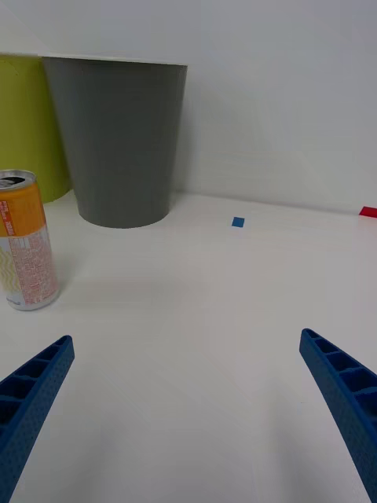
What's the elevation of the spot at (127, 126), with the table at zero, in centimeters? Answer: ~15.2 cm
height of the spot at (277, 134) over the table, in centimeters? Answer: ~12.9 cm
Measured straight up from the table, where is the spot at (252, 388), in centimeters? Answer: ~0.0 cm
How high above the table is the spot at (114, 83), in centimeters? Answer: ~20.1 cm
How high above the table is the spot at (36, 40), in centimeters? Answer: ~24.9 cm
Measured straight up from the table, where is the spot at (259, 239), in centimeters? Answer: ~0.0 cm
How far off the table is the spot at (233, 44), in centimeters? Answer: ~25.6 cm
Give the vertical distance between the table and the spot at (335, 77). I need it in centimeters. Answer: ~22.1 cm
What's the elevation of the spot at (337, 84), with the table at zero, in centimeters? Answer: ~21.2 cm
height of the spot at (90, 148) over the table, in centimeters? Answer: ~12.1 cm
